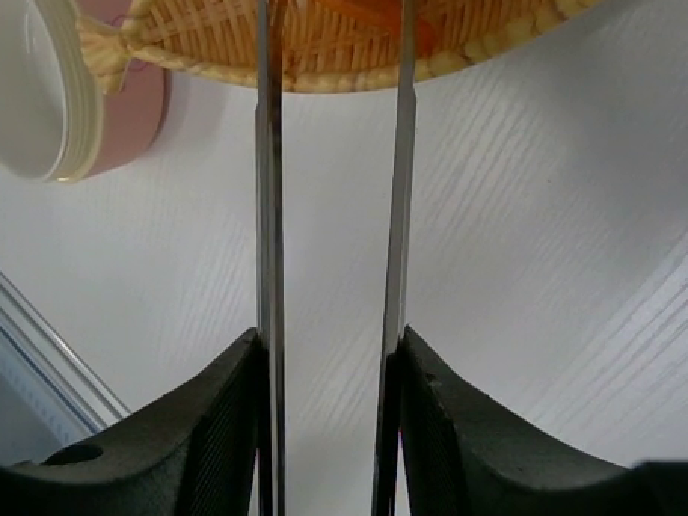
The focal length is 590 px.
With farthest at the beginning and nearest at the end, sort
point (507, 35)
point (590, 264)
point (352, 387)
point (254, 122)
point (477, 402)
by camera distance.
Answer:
point (352, 387) → point (254, 122) → point (590, 264) → point (507, 35) → point (477, 402)

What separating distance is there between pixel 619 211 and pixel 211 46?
15.9 cm

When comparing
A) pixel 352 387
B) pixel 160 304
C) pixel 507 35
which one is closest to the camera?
pixel 507 35

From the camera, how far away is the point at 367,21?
0.646ft

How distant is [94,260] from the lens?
0.40 metres

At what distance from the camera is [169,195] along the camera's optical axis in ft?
1.08

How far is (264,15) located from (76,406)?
0.41 meters

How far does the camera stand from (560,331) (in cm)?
22.0

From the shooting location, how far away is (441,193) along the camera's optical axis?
0.23 m

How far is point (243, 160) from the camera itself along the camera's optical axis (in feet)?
0.94

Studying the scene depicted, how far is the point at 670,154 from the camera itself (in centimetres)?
17.9

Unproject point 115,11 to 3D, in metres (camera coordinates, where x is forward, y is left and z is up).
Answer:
(0.266, 0.103, 0.112)

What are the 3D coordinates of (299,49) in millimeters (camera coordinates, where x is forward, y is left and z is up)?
(216, 16, 76)

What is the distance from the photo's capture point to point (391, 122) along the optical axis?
0.761ft

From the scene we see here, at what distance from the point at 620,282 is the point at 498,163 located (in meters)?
0.06

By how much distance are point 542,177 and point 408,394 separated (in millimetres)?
115

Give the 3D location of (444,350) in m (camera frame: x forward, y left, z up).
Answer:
(0.255, -0.043, -0.040)

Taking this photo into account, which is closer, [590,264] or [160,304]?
[590,264]

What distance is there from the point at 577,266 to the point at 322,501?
0.22m

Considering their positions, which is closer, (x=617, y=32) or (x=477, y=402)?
(x=477, y=402)

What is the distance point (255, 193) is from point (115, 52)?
0.09 metres

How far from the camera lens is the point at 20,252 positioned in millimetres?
467

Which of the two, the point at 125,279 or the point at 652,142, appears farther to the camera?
the point at 125,279
